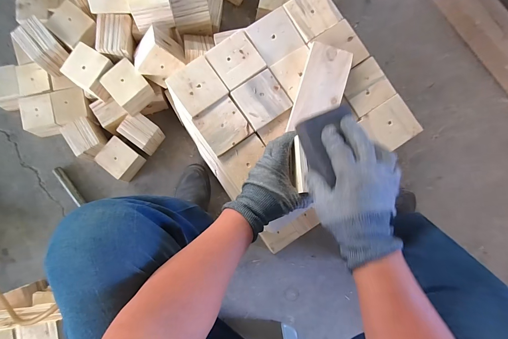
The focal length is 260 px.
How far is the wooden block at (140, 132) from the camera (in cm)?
75.3
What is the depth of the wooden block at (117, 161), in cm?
75.8
